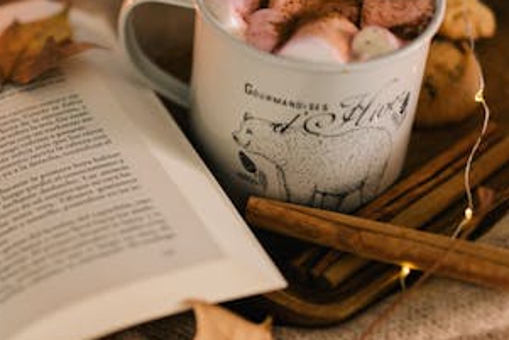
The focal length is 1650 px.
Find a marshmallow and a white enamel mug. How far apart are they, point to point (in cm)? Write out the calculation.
Marshmallow: pixel (311, 0), depth ≈ 58.0 cm
White enamel mug: pixel (288, 104), depth ≈ 57.2 cm
Difference across the image ≈ 3.8 cm
Depth difference = 58.0 − 57.2 = 0.8 cm
Total distance = √(difference across the image² + depth difference²) = √(3.8² + 0.8²) = 3.9 cm
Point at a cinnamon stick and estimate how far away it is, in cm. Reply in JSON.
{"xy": [432, 198], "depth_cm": 60.5}
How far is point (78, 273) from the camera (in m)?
0.559
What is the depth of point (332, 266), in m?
0.587
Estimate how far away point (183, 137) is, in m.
0.613
